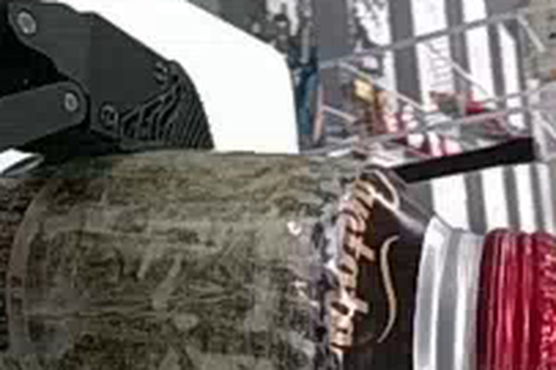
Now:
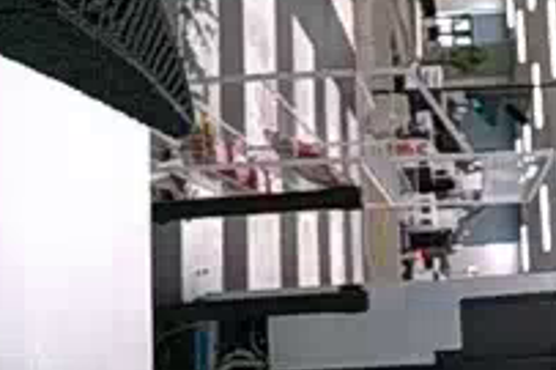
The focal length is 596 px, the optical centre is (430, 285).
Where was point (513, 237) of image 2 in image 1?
out of view
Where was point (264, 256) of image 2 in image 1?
[452, 218]
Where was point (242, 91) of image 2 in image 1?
[414, 57]
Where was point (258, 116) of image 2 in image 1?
[430, 80]
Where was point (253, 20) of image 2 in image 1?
out of view
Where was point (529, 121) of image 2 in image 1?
out of view
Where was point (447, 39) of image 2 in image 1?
out of view
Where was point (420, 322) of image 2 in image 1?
out of view
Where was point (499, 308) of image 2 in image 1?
out of view
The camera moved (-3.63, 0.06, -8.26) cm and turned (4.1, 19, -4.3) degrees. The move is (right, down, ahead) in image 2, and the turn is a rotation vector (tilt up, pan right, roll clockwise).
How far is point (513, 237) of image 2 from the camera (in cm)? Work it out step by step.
Same point in image 1: out of view, so can't triangulate
Estimated depth: about 739.0 cm
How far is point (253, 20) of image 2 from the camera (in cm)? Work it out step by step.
Same point in image 1: out of view, so can't triangulate
Estimated depth: about 348.7 cm
